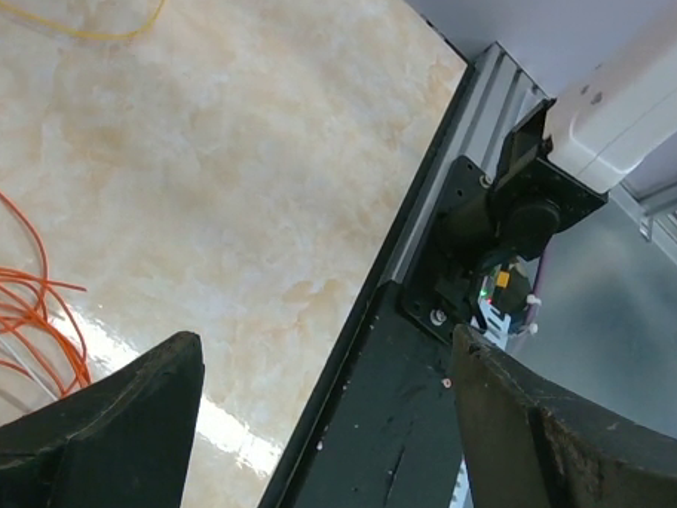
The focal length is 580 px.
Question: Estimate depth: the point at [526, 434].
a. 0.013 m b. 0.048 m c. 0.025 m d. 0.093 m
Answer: d.

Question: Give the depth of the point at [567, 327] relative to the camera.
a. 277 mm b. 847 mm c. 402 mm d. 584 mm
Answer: d.

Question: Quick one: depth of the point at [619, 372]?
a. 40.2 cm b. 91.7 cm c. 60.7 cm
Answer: c.

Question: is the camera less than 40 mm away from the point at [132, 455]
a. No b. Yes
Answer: a.

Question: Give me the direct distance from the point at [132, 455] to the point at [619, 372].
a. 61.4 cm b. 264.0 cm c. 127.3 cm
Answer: a.

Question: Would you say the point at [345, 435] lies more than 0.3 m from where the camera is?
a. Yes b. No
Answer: a.

